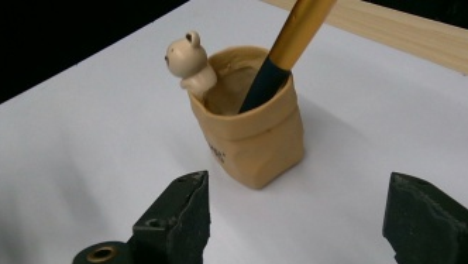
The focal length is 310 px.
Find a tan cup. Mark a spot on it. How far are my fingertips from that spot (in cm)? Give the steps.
Where the fingertips would meet: pixel (291, 187), depth: about 11.2 cm
Tan cup: pixel (254, 137), depth: about 19.5 cm
Forward = object depth - fingertip depth = 19.5 - 11.2 = 8.3 cm
Right of the fingertips: about -1.7 cm
Down from the fingertips: about -2.7 cm
Distance = sqrt(forward^2 + right^2 + down^2) = sqrt(8.3^2 + (-1.7)^2 + (-2.7)^2) = 8.9 cm
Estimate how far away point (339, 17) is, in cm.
40.7
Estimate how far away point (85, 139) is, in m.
0.327
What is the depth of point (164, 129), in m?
0.306
